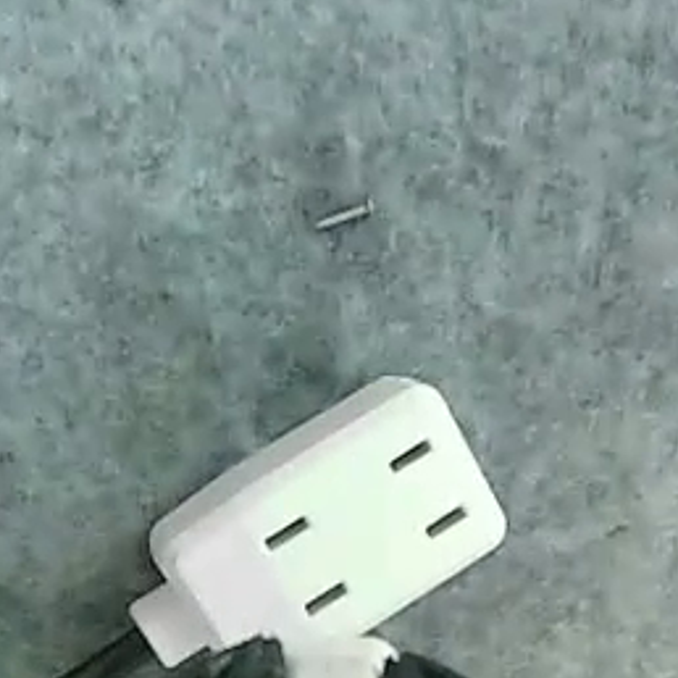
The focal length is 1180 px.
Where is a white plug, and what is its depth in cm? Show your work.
Pixel: (369, 505)
Edge pixels: (149, 645), (467, 444)
Span in the image = √((467 - 149)² + (645 - 444)²) = 376 px
Physical span ≈ 5.8 cm
Distance = focal length × physical span / span in the image = 1180 × 5.8 / 376 = 18.2 cm
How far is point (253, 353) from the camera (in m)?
0.186
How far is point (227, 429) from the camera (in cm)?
18.7
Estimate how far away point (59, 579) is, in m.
0.182
